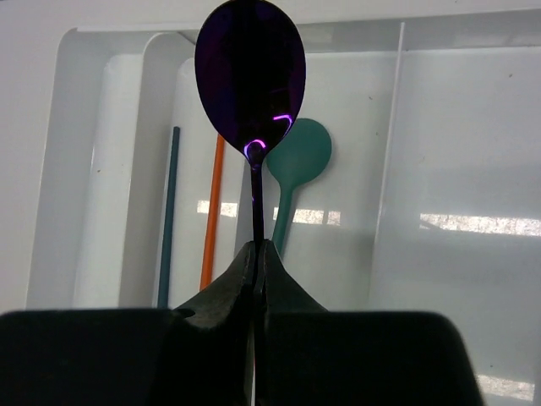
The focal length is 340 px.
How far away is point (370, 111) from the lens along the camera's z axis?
0.20 metres

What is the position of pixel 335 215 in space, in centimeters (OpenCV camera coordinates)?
(4.0, 0.6, 21.1)

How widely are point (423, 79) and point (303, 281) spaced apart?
14.2cm

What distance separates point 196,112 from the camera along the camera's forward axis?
247 mm

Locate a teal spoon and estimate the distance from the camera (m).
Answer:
(296, 161), 0.208 m

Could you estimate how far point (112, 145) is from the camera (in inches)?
10.95

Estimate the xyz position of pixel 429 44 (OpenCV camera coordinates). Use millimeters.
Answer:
(90, -92, 188)

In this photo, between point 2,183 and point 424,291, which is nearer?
point 424,291

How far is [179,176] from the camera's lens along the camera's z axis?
9.82 inches

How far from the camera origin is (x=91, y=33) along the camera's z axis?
0.815ft

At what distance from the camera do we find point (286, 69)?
12.1 centimetres

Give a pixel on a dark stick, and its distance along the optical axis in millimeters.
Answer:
[168, 211], 247 millimeters

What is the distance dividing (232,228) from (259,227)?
0.296ft

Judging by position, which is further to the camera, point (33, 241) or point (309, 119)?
point (33, 241)

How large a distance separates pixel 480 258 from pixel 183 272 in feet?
0.63

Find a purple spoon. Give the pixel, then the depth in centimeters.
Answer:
[252,79], 12.2 centimeters

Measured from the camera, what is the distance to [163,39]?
229mm

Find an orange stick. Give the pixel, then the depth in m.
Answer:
(212, 203), 0.235 m

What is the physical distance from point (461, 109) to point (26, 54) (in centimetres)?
38.3

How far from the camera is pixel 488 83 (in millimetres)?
185

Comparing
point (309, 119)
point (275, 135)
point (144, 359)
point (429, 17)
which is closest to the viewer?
point (144, 359)
